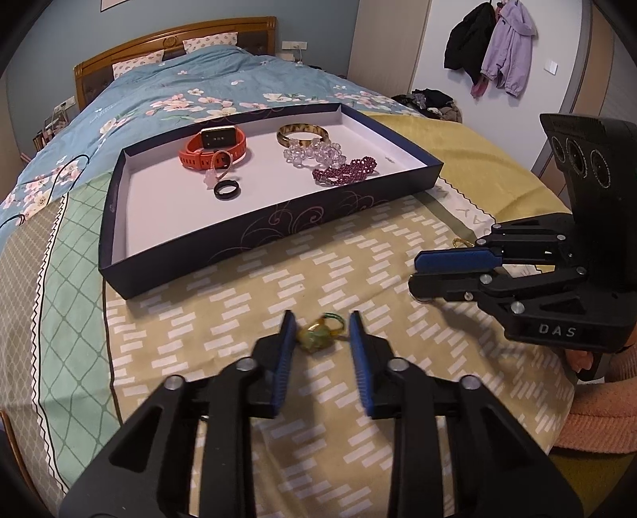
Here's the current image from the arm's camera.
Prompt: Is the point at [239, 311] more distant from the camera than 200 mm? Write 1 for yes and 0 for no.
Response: 0

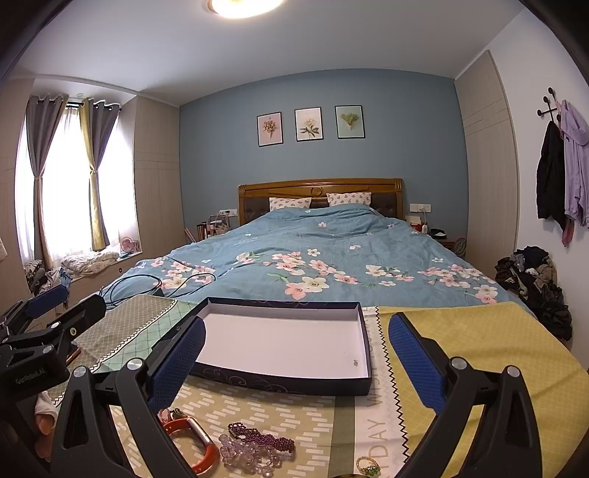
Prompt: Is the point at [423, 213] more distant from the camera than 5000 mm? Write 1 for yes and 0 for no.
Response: 0

